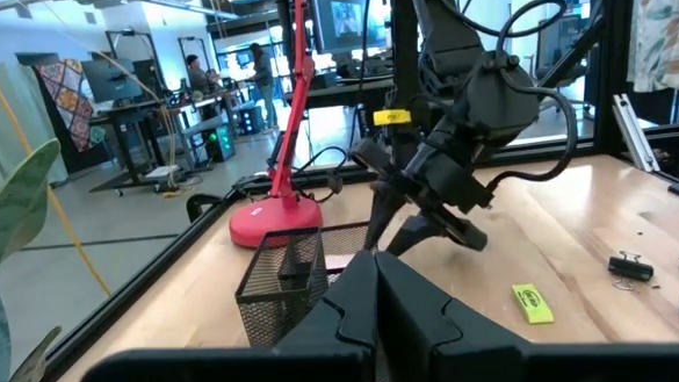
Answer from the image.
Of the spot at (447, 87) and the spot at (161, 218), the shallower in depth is the spot at (447, 87).
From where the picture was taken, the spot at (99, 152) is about 5.37 metres away.
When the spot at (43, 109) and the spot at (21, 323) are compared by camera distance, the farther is the spot at (43, 109).
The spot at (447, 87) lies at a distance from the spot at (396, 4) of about 0.27 metres.
